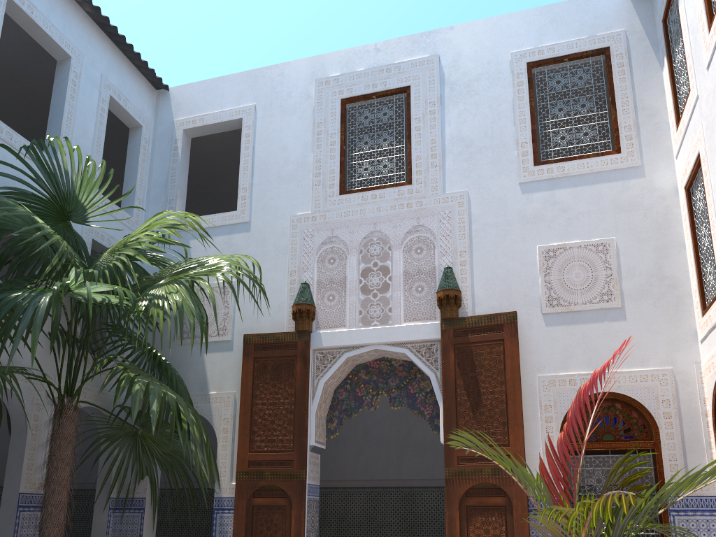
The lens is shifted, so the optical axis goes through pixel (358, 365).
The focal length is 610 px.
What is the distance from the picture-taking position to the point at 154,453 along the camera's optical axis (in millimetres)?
5114

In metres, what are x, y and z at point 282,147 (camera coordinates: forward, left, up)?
(5.64, 0.70, 2.00)

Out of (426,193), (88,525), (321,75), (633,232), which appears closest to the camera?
(633,232)

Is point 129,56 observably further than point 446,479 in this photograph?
Yes

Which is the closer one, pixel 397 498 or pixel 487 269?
pixel 487 269

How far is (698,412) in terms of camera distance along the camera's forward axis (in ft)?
13.5

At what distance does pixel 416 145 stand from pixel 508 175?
85cm

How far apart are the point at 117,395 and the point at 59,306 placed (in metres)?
0.74

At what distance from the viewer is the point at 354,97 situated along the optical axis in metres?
5.54

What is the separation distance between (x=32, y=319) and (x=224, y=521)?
2.12 m

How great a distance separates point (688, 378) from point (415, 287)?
2067mm

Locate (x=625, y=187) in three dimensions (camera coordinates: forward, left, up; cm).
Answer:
(463, -202, 135)

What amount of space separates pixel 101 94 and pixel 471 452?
445 cm

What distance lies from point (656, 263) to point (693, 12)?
159 cm

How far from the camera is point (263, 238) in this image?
17.9 ft

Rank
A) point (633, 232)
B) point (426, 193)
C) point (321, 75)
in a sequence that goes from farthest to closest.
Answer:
point (321, 75), point (426, 193), point (633, 232)

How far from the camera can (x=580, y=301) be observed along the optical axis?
4.52m

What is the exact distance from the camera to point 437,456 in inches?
288

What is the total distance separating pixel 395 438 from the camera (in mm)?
7522

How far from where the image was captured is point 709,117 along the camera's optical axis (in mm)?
3662

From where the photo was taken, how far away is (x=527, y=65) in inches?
201

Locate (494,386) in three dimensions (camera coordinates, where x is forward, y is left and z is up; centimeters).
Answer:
(445, -99, -15)

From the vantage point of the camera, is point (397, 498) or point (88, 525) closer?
point (397, 498)
